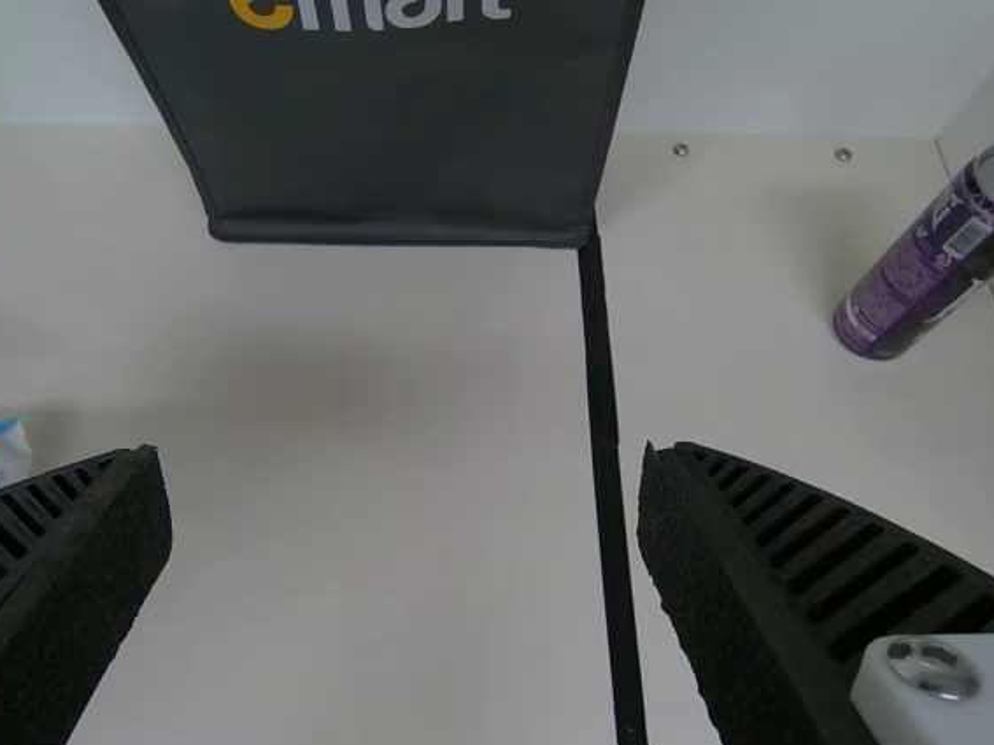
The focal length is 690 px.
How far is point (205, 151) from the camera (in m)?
0.47
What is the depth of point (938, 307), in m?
0.44
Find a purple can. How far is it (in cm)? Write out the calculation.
Pixel: (926, 265)
Endpoints: (909, 227), (974, 286)
Size in pixels = √((974 - 909)² + (286 - 227)²) = 88 px
Real size ≈ 5.1 cm
Distance = focal length × real size / size in pixels = 690 × 5.1 / 88 = 40.0 cm
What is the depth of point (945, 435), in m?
0.48
